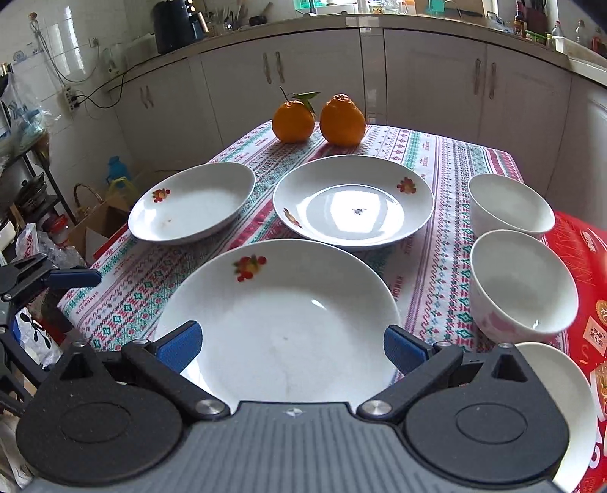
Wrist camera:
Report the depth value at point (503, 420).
42 mm

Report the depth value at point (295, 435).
46 mm

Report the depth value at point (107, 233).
976 mm

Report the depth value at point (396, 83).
849 mm

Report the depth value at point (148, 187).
1640 mm

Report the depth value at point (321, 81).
957 mm

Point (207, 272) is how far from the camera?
242 mm

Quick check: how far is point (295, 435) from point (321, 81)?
1181 mm

